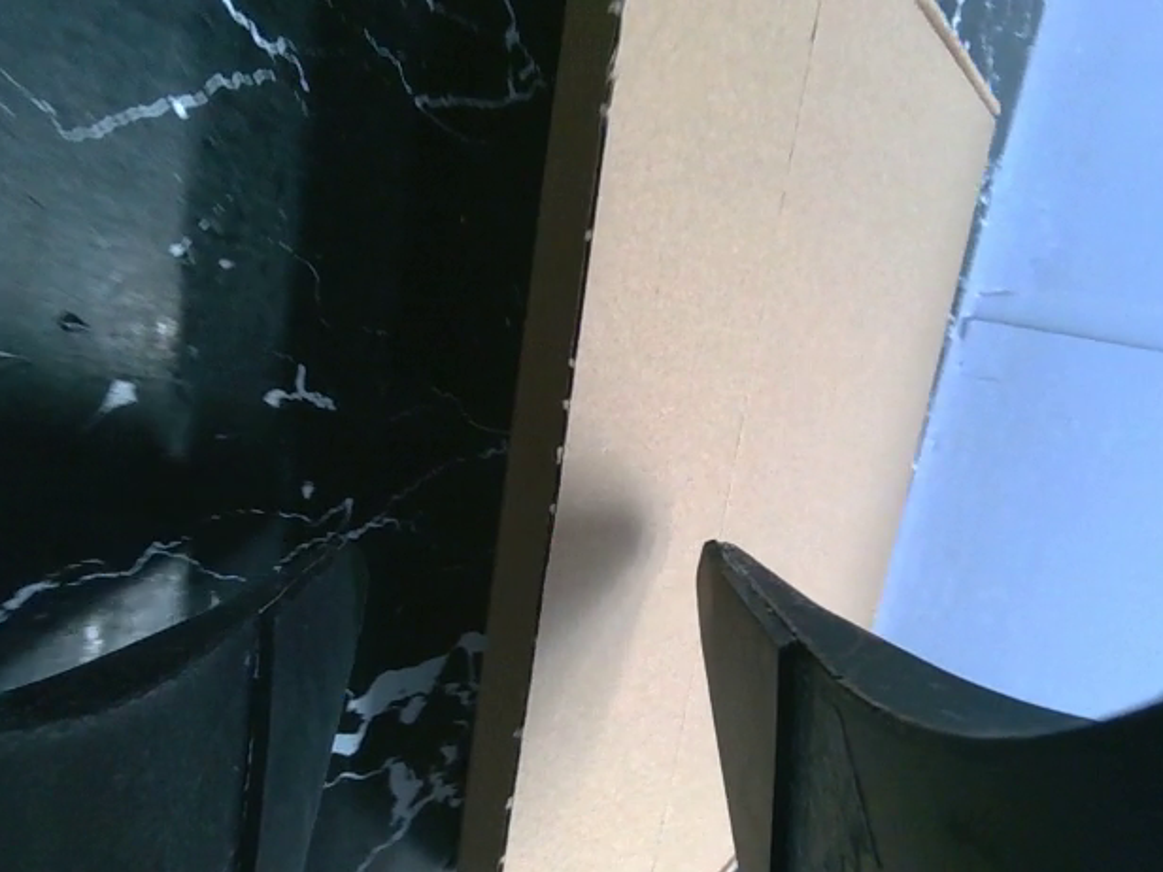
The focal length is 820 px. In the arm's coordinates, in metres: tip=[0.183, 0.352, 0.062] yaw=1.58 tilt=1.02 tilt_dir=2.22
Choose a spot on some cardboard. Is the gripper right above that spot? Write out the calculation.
Cardboard: pixel (803, 108)
Spot straight below the gripper: (524, 558)
Gap right in the picture ~ 0.075 m
Gap up in the picture ~ 0.079 m
Picture right, in the arm's axes = (cos(yaw), sin(yaw)) = (cos(1.58), sin(1.58)) = (-0.009, 1.000)
Picture up, in the arm's axes = (-sin(yaw), cos(yaw)) = (-1.000, -0.009)
Move = gap right * picture right + gap up * picture up = 0.075 * (-0.009, 1.000) + 0.079 * (-1.000, -0.009) = (-0.080, 0.074) m
Goal = tip + move = (0.183, 0.352) + (-0.080, 0.074) = (0.103, 0.426) m
Length of the move = sqrt((-0.080)**2 + 0.074**2) = 0.109 m
Lined up (within 0.02 m)? 0.109 >= 0.02, so no
